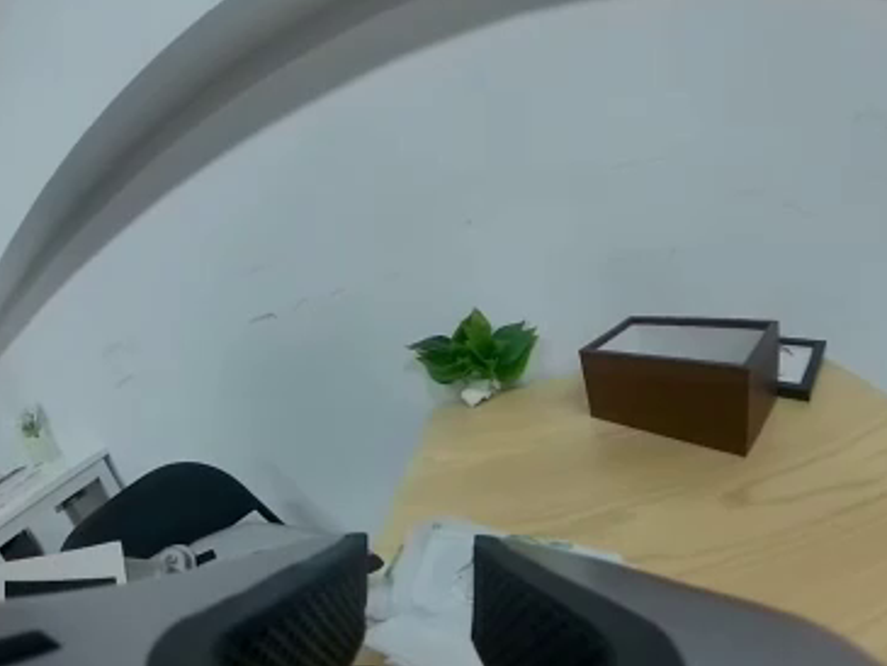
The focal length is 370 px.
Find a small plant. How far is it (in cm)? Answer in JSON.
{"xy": [475, 348], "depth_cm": 58.9}
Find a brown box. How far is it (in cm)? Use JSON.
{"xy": [681, 377], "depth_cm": 33.2}
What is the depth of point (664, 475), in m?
0.321
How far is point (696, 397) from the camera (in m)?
0.322
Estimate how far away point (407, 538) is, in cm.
31.1
